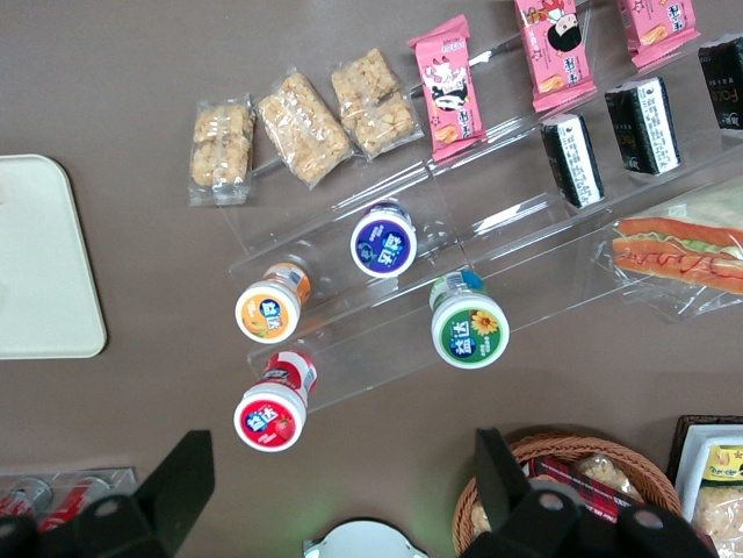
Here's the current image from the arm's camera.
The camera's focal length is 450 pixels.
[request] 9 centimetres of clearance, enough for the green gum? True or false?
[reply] True.
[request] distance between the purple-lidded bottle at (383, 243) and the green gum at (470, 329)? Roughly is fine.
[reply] 10 centimetres.
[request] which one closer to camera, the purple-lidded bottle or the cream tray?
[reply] The purple-lidded bottle.
